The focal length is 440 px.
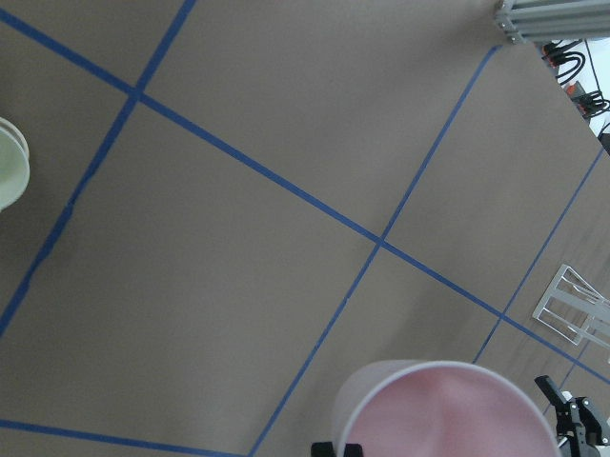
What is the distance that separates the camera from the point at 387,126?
2.036 feet

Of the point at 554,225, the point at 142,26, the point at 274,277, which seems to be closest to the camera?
the point at 142,26

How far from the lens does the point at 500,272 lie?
853 millimetres

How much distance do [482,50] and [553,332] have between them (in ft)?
2.27

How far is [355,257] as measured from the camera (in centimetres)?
66.6

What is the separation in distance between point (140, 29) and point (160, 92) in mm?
63

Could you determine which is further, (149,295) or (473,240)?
(473,240)

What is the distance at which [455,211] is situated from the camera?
0.74 m

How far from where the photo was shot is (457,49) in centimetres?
63.9

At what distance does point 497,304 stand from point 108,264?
2.363 feet

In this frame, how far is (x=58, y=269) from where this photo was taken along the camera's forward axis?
472 millimetres

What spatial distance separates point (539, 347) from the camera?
39.86 inches

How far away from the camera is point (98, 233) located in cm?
48.1

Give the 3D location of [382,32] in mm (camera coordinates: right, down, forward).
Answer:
(100, -257, 573)

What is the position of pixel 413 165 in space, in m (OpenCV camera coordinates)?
(0.162, -0.099, 0.665)

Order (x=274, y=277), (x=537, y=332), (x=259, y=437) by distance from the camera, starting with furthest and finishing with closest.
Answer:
(x=537, y=332) → (x=259, y=437) → (x=274, y=277)

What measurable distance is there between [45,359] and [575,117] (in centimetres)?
92.6

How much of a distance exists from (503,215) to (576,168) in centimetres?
20.8

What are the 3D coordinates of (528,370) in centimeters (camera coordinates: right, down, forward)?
(51.4, 32.3, 102.0)

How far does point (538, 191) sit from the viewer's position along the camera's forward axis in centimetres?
83.2

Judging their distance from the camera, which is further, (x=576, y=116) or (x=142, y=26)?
(x=576, y=116)

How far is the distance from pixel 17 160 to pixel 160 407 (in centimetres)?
36.3
